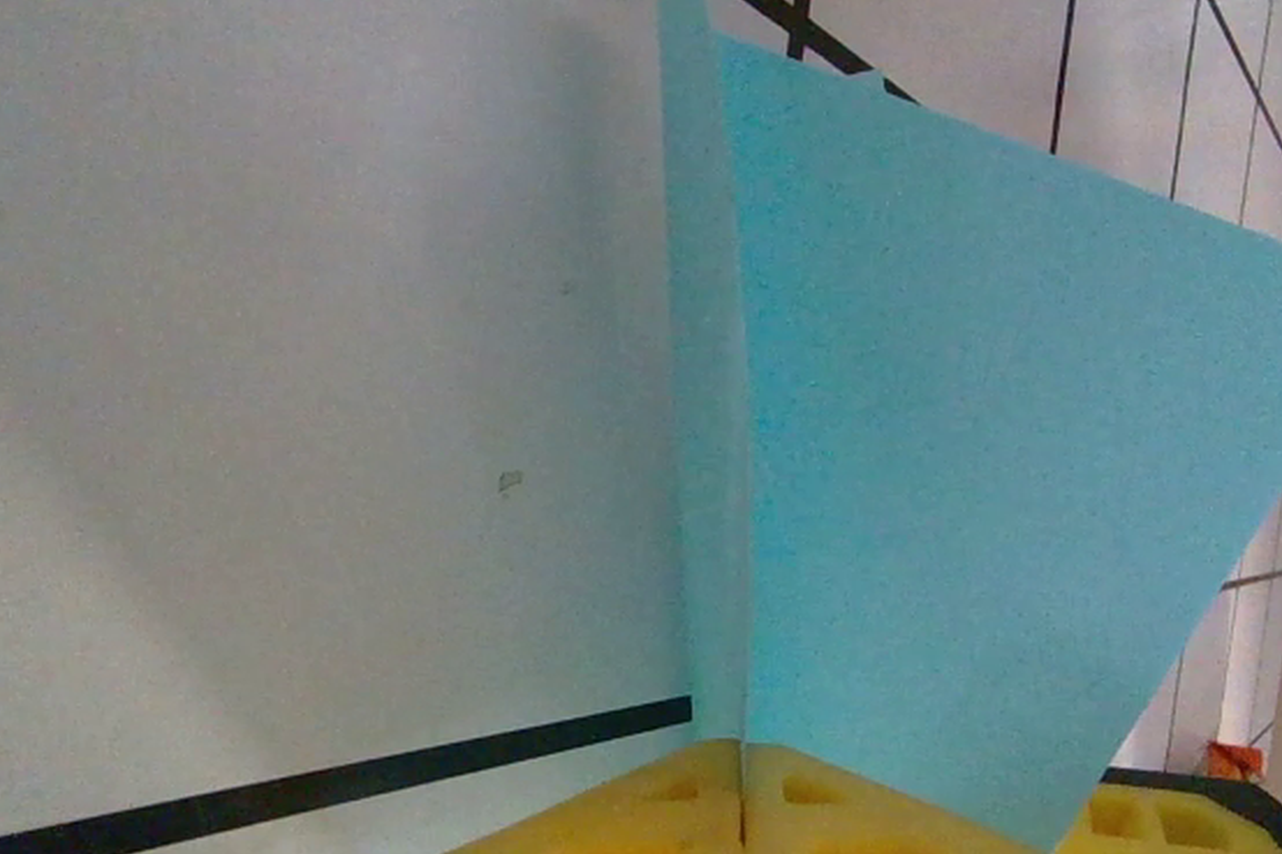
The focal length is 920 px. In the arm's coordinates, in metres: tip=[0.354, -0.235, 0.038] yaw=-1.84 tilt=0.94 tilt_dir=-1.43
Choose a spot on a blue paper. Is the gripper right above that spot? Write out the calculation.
Blue paper: pixel (889, 487)
Spot straight below the gripper: (550, 719)
Gap right in the picture ≈ 0.044 m
Gap up in the picture ≈ 0.025 m
Picture right, in the arm's axes = (cos(yaw), sin(yaw)) = (cos(-1.84), sin(-1.84)) = (-0.266, -0.964)
Picture up, in the arm's axes = (-sin(yaw), cos(yaw)) = (0.964, -0.266)
Move = gap right × picture right + gap up × picture up = 0.044 × (-0.266, -0.964) + 0.025 × (0.964, -0.266) = (0.012, -0.049) m
New position = tip + move = (0.354, -0.235) + (0.012, -0.049) = (0.366, -0.284) m
Length of the move = √(0.012² + (-0.049)²) = 0.050 m
Lined up (within 0.02 m)? 0.050 ≥ 0.02, so no
